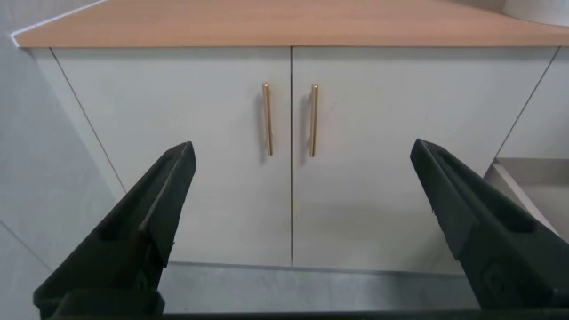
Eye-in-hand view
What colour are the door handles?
Gold or brass
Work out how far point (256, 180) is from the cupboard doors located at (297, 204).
12.8 cm
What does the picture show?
A pale cabinet with two closed doors under a wooden-looking top, seen between the black fingers of a gripper, with an open drawer at the right.
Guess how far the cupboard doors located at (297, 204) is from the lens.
72.8 cm
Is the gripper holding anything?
No, it's empty.
